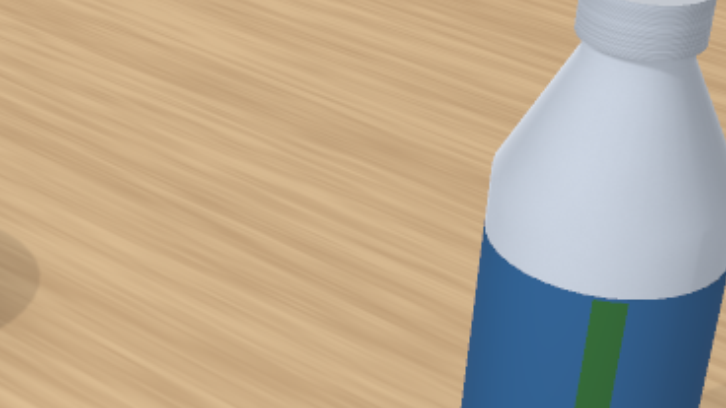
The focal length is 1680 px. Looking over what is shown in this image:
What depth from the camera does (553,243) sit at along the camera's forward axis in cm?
38.7

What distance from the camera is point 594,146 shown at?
382mm

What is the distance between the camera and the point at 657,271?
1.265ft

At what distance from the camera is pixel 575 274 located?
388mm

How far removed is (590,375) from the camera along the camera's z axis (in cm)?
39.9
